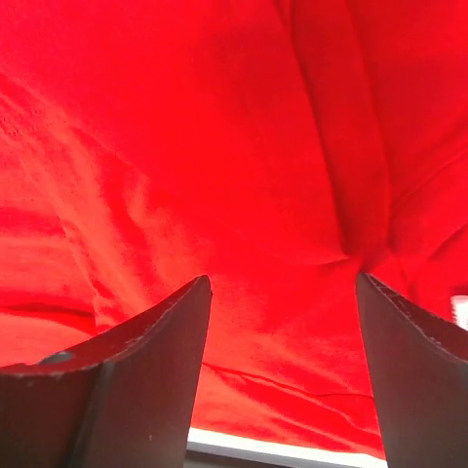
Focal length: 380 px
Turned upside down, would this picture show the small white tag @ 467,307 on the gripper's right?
no
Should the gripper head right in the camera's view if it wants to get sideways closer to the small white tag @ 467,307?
yes
